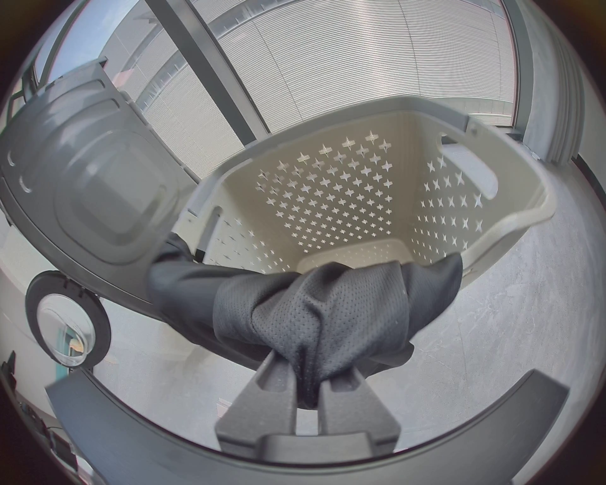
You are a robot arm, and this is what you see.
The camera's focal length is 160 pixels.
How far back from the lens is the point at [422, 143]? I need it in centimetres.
18.4
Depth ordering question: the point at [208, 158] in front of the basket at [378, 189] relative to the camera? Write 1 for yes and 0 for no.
0
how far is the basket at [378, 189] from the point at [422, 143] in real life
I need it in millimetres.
122
